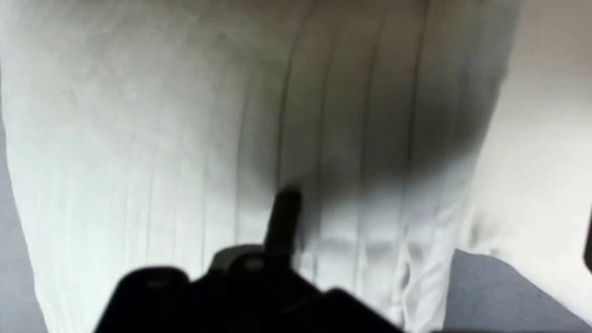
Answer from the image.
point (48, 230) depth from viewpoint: 243 millimetres.
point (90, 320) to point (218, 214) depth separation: 55 millimetres.
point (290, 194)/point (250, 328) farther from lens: Point (290, 194).
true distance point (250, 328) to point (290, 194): 46 millimetres.
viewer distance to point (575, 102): 232 millimetres.
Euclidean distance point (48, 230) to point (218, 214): 106 millimetres.
